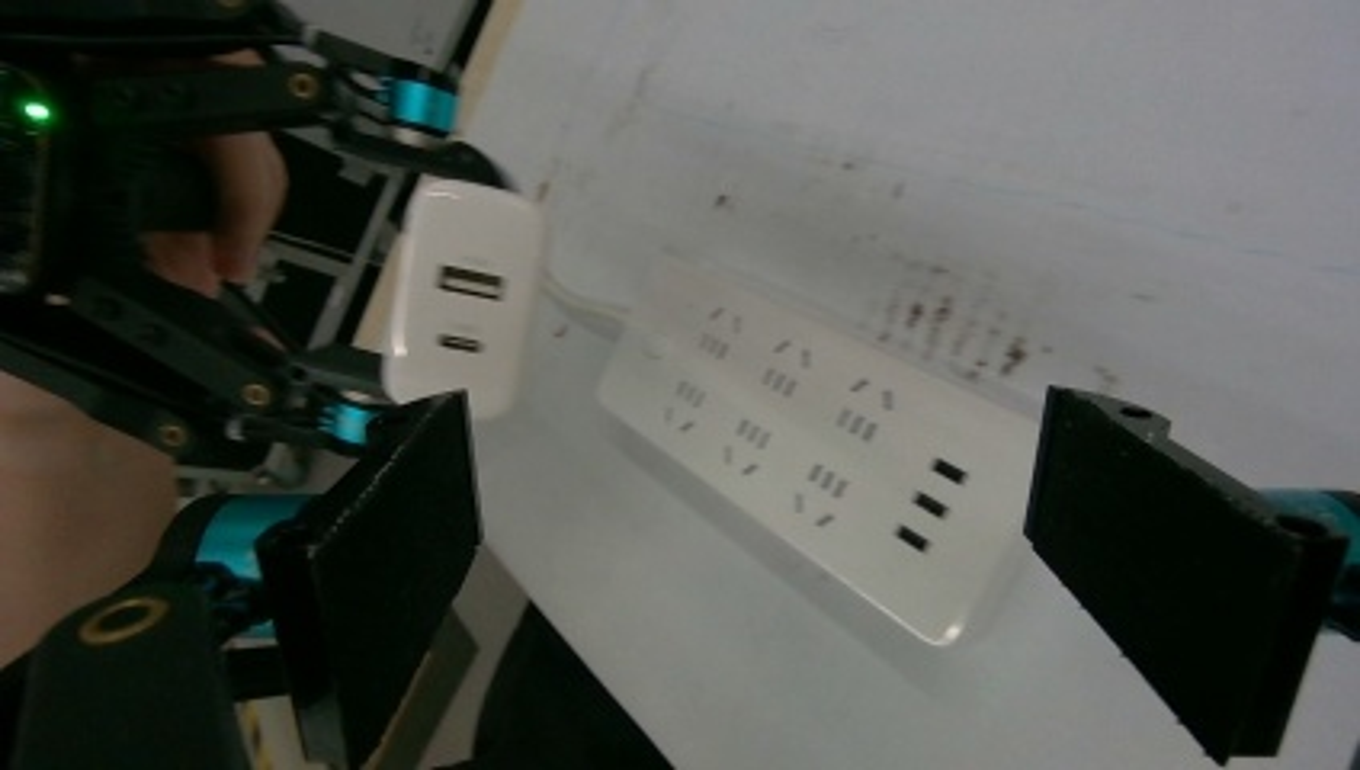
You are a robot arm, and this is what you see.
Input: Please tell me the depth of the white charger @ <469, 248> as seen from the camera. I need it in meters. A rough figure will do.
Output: It's 0.16 meters away.
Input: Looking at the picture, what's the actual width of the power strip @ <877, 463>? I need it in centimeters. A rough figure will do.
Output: The power strip @ <877, 463>: about 9 centimeters.
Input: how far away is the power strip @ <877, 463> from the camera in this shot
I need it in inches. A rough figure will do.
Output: That's 11 inches.
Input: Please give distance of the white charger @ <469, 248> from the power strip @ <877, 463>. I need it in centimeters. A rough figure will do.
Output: Roughly 18 centimeters in a straight line.
